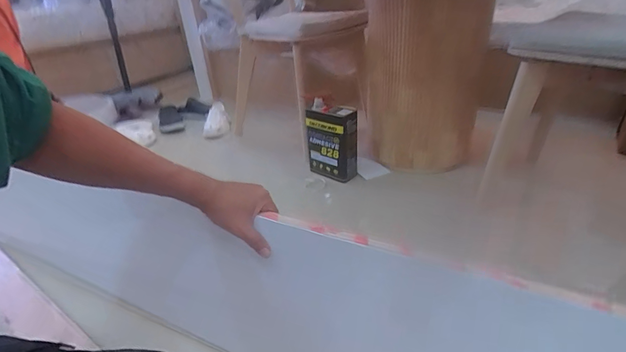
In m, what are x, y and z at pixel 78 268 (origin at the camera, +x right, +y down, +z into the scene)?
(-0.559, 0.222, 0.828)

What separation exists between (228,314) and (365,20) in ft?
3.831

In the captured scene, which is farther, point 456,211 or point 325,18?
point 325,18

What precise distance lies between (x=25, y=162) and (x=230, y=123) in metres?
1.283

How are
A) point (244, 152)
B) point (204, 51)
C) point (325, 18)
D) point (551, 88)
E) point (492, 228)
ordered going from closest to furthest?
point (551, 88)
point (492, 228)
point (325, 18)
point (244, 152)
point (204, 51)

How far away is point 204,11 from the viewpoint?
1.650 meters

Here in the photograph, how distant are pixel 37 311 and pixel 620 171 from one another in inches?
71.95

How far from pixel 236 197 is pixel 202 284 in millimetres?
336

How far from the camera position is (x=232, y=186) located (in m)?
0.494

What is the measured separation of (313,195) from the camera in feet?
3.962

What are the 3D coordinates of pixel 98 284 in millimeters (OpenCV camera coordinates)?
(-506, 254, 816)

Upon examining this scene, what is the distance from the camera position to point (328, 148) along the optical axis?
1150 mm

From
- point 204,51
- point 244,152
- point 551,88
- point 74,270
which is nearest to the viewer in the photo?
point 74,270

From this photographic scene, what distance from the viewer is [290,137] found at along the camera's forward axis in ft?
5.620

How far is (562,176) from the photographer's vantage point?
4.497 feet

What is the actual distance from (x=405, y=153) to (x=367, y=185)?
0.175 meters

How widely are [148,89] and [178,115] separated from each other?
603 mm

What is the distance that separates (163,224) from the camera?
0.702m

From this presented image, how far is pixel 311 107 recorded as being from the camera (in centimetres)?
114.4

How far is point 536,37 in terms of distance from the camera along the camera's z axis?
80.7 centimetres

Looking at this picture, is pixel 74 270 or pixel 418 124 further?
pixel 418 124

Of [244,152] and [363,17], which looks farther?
[244,152]

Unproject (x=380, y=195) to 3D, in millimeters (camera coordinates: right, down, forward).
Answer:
(232, 67, 1190)
